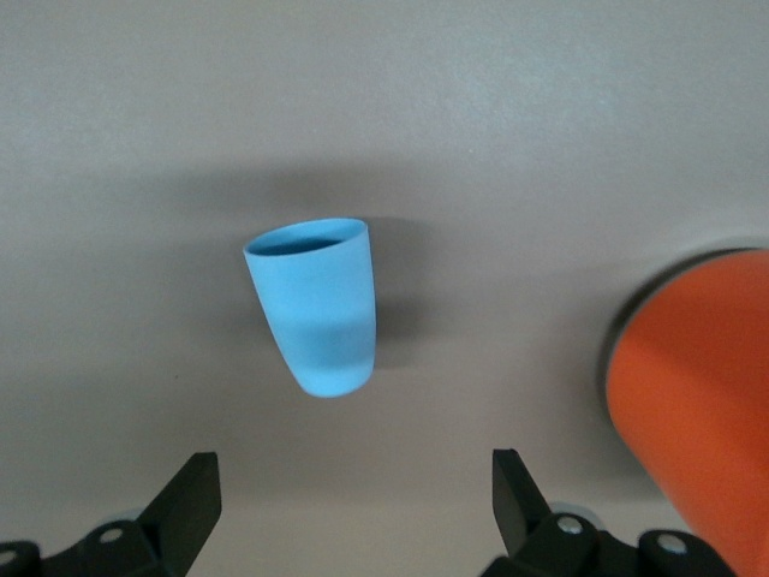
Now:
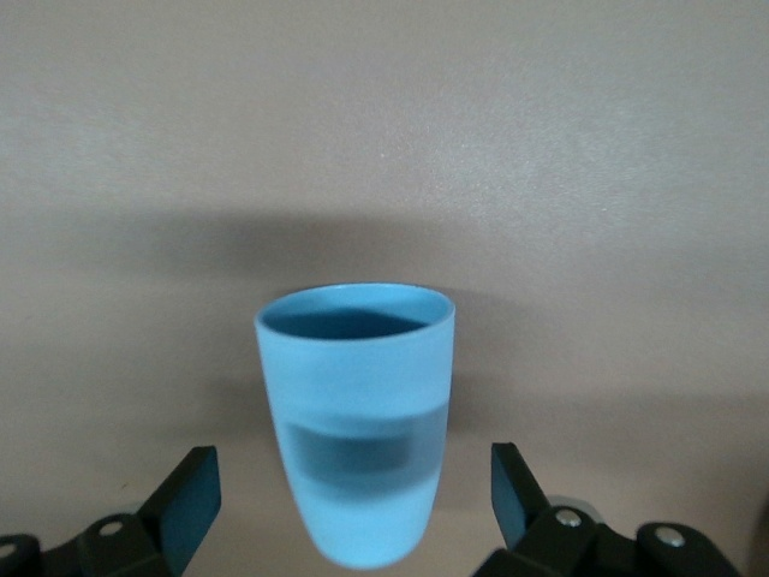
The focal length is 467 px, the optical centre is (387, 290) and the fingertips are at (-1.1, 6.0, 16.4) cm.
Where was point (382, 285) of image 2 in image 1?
[326, 220]
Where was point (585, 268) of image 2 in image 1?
[463, 193]
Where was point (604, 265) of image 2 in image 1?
[476, 189]
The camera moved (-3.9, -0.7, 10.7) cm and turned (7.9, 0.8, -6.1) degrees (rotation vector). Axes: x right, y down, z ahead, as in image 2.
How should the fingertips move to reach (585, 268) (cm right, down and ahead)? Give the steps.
Same point in image 1: (463, 193)
Lens distortion: small
Corrected for the turn = (463, 193) rotated by (-7.9, -0.8, 6.1) degrees = (461, 267)
Disparity in x = 461 - 585 = -124 px
Pixels from centre = 461 - 387 = 74 px
Depth = (focal length * move right - pixels from centre * move ahead) / disparity = (467 * (-3.9) - 74 * 10.7) / (-124) = (-1821.3 - 791.8) / (-124) = -2613.1 / (-124) = 21.1 cm
Right of the camera = (x - centre x) * depth / focal length = (585 - 387) * 21.1 / 467 = 8.9 cm
Down from the camera = (y - centre y) * depth / focal length = (268 - 290) * 21.1 / 467 = -1.0 cm
Offset = (right, down, depth) - fingertips = (8.9, -1.0, 21.1) - (-1.1, 6.0, 16.4) = (10.0, -7.0, 4.7) cm
Would the fingertips close on that exact spot? no
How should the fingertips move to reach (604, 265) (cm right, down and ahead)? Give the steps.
Same point in image 1: (476, 189)
Lens distortion: small
Corrected for the turn = (476, 189) rotated by (-7.9, -0.8, 6.1) degrees = (474, 264)
Disparity in x = 474 - 604 = -130 px
Pixels from centre = 474 - 387 = 87 px
Depth = (focal length * move right - pixels from centre * move ahead) / disparity = (467 * (-3.9) - 87 * 10.7) / (-130) = (-1821.3 - 930.9) / (-130) = -2752.2 / (-130) = 21.2 cm
Right of the camera ≈ 10.0 cm
Down from the camera ≈ -1.2 cm
Offset = (right, down, depth) - fingertips = (10.0, -1.2, 21.2) - (-1.1, 6.0, 16.4) = (11.1, -7.2, 4.8) cm
Would the fingertips close on that exact spot? no
